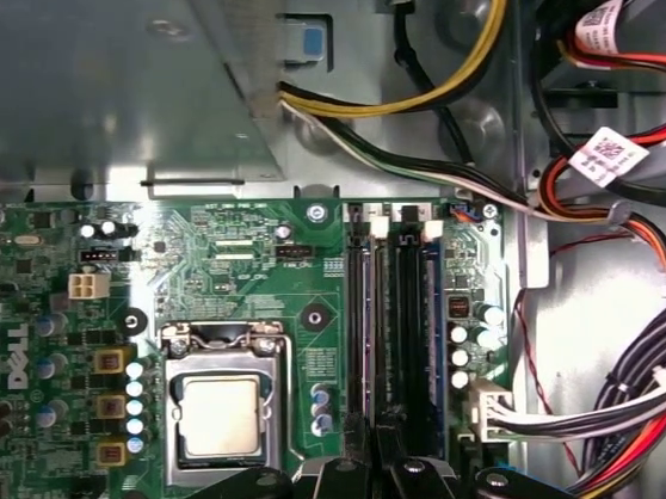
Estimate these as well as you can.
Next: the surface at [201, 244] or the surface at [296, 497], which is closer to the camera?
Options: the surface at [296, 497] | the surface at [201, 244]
the surface at [296, 497]

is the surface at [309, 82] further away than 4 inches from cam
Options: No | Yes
Yes

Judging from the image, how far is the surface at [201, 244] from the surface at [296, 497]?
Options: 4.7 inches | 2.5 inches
4.7 inches

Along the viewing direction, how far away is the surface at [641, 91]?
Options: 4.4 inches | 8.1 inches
8.1 inches

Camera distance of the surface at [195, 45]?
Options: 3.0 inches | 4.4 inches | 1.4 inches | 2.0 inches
3.0 inches

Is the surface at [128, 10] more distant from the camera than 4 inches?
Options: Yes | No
No

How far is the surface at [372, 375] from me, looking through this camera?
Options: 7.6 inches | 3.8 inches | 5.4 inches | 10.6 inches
7.6 inches

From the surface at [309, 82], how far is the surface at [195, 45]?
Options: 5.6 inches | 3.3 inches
5.6 inches

